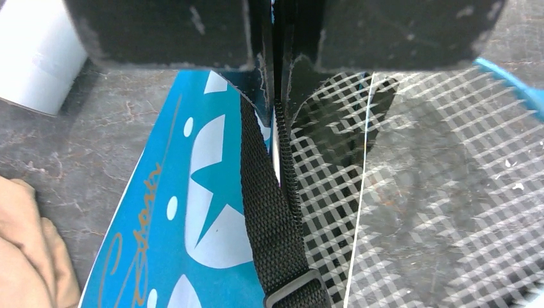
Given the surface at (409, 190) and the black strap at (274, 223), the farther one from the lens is the surface at (409, 190).
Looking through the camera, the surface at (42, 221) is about 10.3 in away.
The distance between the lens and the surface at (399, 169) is 10.9 in.
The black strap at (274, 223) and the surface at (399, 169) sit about 8.3 in from each other.
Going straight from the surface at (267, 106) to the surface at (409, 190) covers 8.8 in.
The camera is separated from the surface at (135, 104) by 11.0 in.
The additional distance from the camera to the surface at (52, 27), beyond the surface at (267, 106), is 4.8 in.
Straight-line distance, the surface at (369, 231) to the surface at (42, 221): 12.3 in.
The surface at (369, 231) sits 10.7 in from the camera.
